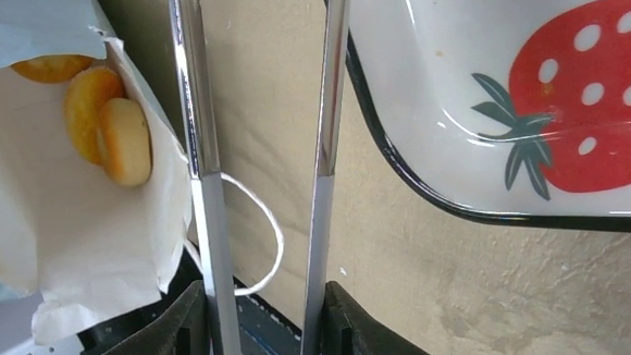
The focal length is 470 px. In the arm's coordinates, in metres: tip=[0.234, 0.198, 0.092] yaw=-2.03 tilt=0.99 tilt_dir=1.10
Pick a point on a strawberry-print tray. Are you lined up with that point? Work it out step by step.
Strawberry-print tray: at (536, 76)
Where the gripper would land, going straight down: (446, 188)
Offset right in the picture ≈ 0.015 m
Offset up in the picture ≈ 0.055 m
Picture right, in the arm's axes = (cos(yaw), sin(yaw)) = (cos(-2.03), sin(-2.03)) = (-0.443, -0.896)
Picture up, in the arm's axes = (-sin(yaw), cos(yaw)) = (0.896, -0.443)
Move = offset right * picture right + offset up * picture up = 0.015 * (-0.443, -0.896) + 0.055 * (0.896, -0.443) = (0.043, -0.038) m
New position = tip + move = (0.234, 0.198) + (0.043, -0.038) = (0.277, 0.160) m
Distance to move = sqrt(0.043^2 + (-0.038)^2) = 0.057 m
Lined up (within 0.02 m)? 0.057 >= 0.02, so no
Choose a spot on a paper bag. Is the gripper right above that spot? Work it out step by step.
Paper bag: at (8, 220)
Where the gripper would land, going straight down: (446, 188)
Offset right in the picture ≈ -0.261 m
Offset up in the picture ≈ -0.160 m
Picture right, in the arm's axes = (cos(yaw), sin(yaw)) = (cos(-2.03), sin(-2.03)) = (-0.443, -0.896)
Picture up, in the arm's axes = (-sin(yaw), cos(yaw)) = (0.896, -0.443)
Move = offset right * picture right + offset up * picture up = -0.261 * (-0.443, -0.896) + (-0.160) * (0.896, -0.443) = (-0.028, 0.305) m
New position = tip + move = (0.234, 0.198) + (-0.028, 0.305) = (0.206, 0.503) m
Distance to move = sqrt((-0.028)^2 + 0.305^2) = 0.306 m
Lined up (within 0.02 m)? 0.306 >= 0.02, so no
